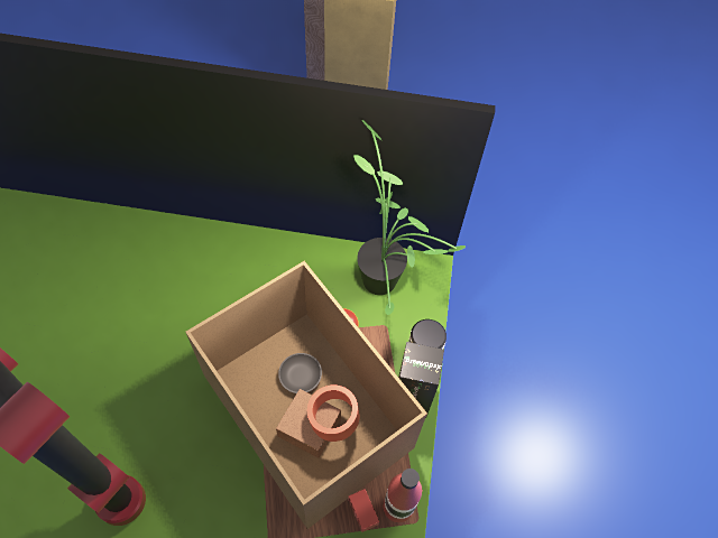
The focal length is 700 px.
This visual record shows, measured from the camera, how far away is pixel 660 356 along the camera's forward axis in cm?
236.9

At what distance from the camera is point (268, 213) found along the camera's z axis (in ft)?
5.674

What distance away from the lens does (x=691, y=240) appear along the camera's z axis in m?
2.616

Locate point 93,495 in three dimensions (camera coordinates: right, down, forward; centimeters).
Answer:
(-43.8, 37.6, 116.8)

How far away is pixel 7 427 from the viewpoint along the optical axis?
2.731 ft

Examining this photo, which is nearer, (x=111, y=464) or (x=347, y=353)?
(x=111, y=464)

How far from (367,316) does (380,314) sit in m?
0.031

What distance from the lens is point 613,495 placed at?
83.83 inches

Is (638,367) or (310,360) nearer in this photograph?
(310,360)

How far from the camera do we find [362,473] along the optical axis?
49.48 inches

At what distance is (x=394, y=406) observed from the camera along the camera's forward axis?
4.411 ft

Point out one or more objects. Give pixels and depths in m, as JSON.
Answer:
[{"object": "block", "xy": [364, 510], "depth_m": 1.314}, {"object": "bowl", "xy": [300, 372], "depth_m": 1.473}, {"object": "box", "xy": [422, 372], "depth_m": 1.285}]

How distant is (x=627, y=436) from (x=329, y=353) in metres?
1.231

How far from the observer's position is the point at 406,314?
5.114 feet

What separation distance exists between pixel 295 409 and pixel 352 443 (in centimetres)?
13.7

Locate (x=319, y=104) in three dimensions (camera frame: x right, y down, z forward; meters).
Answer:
(-0.078, -0.322, 1.369)

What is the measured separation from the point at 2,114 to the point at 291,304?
2.516 ft
